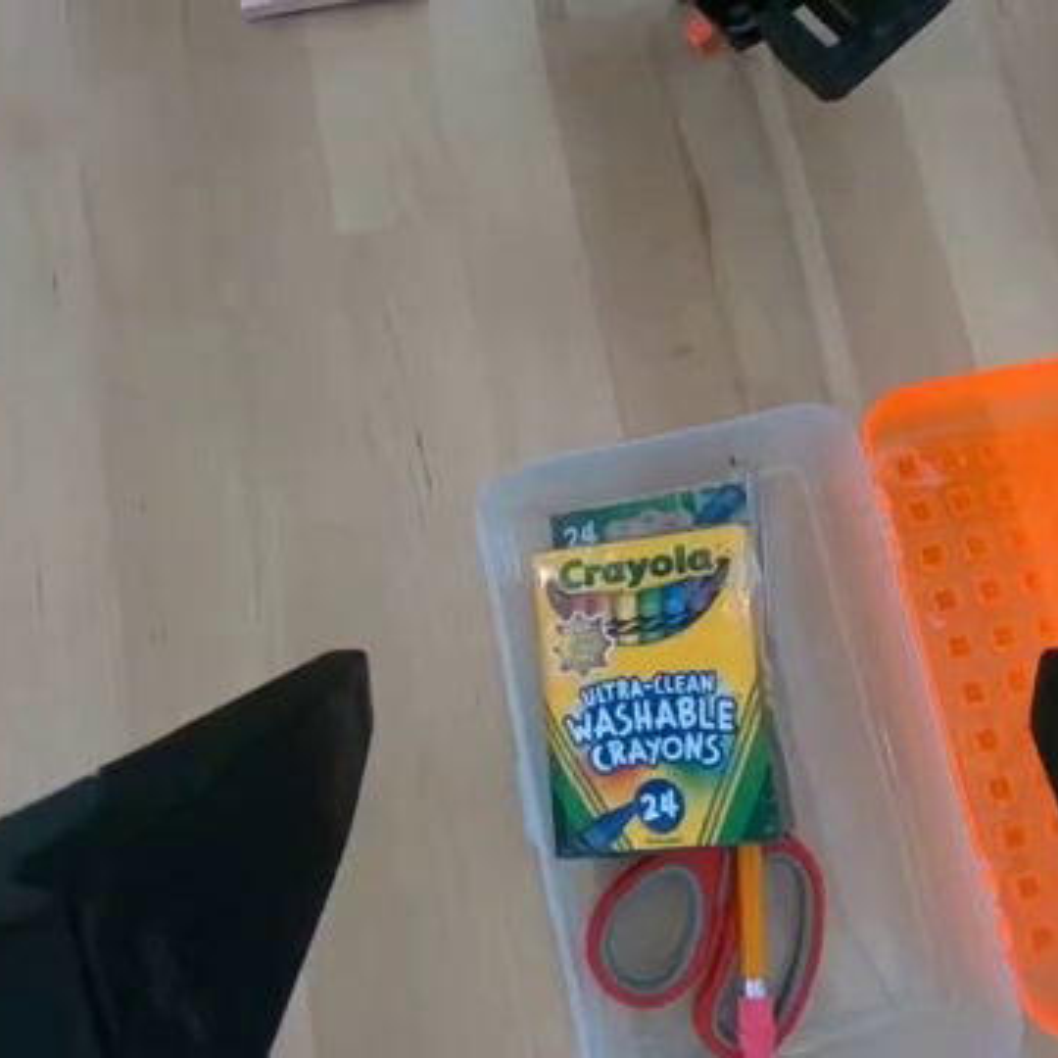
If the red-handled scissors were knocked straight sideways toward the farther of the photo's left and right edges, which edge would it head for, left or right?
left
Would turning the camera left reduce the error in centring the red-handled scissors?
no
